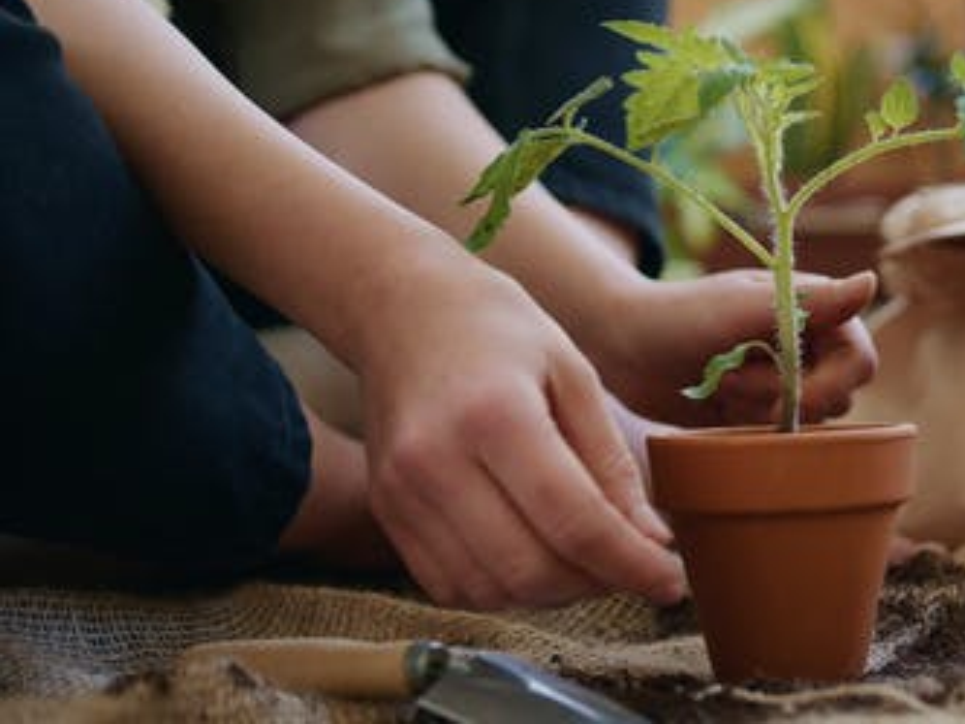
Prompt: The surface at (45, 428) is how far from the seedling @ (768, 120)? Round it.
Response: around 32 cm

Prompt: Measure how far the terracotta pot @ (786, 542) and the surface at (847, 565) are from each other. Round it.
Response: around 3 cm

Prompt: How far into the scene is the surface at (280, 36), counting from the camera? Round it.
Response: around 144 cm

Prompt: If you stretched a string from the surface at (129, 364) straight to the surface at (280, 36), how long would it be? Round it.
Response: around 42 cm

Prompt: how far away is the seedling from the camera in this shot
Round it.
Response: around 104 cm

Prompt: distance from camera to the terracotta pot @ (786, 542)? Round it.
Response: around 102 cm

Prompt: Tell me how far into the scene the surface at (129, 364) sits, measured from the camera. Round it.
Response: around 106 cm

